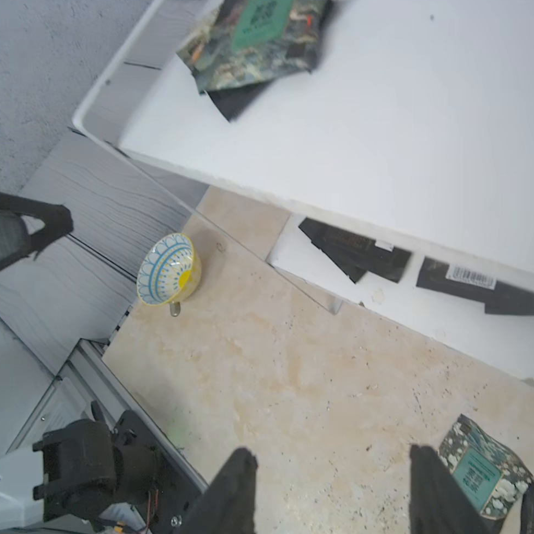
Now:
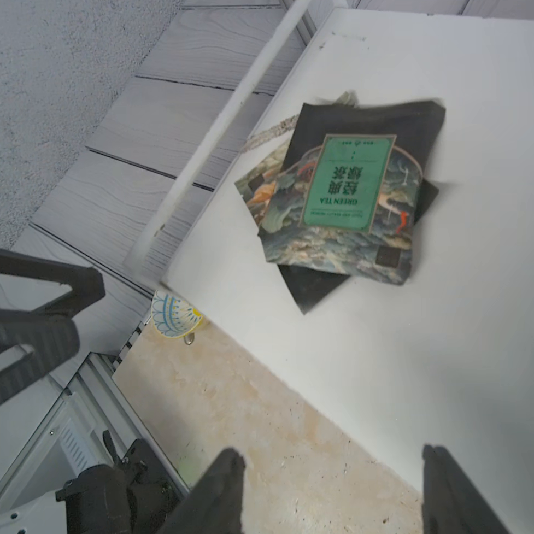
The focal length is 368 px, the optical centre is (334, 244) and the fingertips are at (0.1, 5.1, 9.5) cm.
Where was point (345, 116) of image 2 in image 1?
out of view
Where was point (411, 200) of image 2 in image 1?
[316, 8]
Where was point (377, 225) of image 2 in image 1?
[288, 32]
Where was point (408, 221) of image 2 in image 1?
[313, 22]
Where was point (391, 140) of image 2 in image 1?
out of view
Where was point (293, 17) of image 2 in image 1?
out of view
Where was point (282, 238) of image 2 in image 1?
[211, 69]
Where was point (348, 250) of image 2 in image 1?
[263, 56]
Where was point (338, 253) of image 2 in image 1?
[255, 62]
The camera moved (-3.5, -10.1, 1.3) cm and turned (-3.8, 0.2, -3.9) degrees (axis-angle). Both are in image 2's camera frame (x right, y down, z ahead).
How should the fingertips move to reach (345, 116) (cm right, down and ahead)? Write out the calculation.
Match in image 1: out of view, so can't triangulate
Depth by eye ≈ 19.3 cm
Right of the camera ≈ 0.6 cm
Down from the camera ≈ -6.3 cm
From the fingertips = (right, down, depth) − fingertips = (0.6, -6.3, 19.3) − (0.1, 5.1, 9.5) = (0.5, -11.4, 9.8) cm
Would closing now pinch that exact spot? no
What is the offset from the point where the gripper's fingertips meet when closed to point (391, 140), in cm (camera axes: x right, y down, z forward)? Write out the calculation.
Match in image 1: out of view, so can't triangulate
Depth by eye ≈ 17.5 cm
Right of the camera ≈ 2.7 cm
Down from the camera ≈ -4.6 cm
From the fingertips = (right, down, depth) − fingertips = (2.7, -4.6, 17.5) − (0.1, 5.1, 9.5) = (2.6, -9.7, 8.0) cm
Would closing now pinch that exact spot? no
